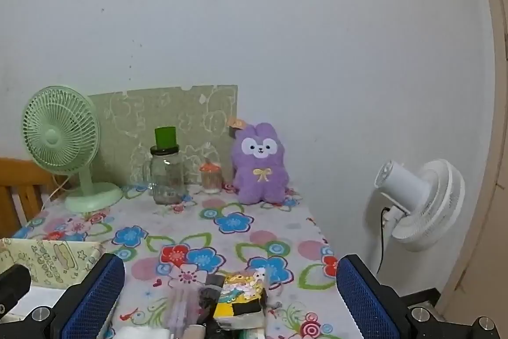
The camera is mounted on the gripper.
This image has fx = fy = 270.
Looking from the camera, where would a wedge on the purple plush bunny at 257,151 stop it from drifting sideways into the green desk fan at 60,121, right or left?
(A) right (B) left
B

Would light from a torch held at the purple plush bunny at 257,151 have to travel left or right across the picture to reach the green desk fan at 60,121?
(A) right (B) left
B

